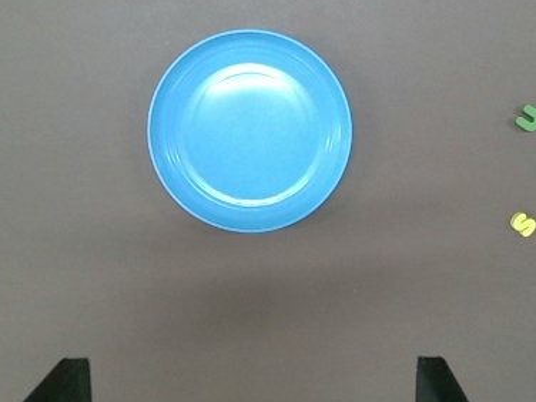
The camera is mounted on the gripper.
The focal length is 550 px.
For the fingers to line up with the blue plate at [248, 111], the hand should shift 0.031 m to the left.
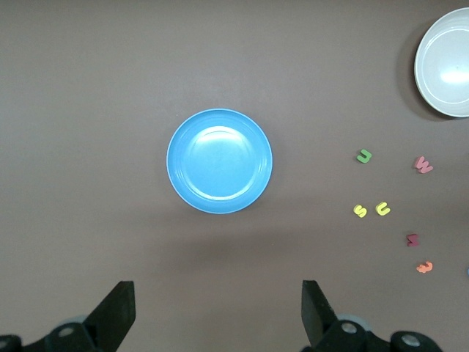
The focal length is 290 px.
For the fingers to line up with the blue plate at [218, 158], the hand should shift 0.025 m to the left.
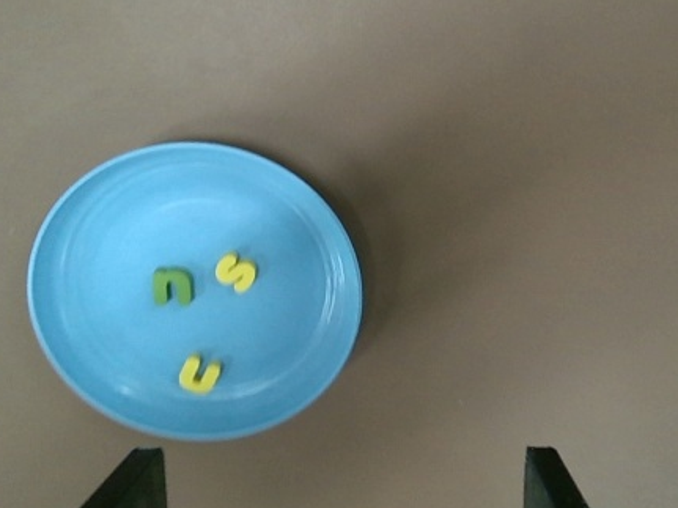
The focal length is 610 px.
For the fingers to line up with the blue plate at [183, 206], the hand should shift 0.114 m to the left.
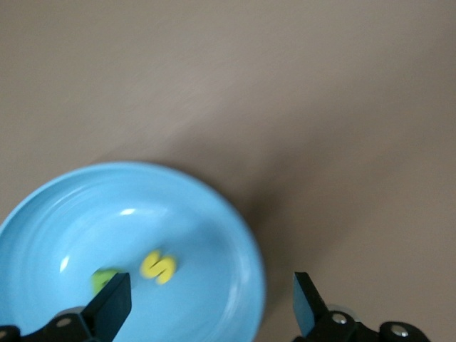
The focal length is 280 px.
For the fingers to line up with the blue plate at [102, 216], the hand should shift 0.087 m to the left.
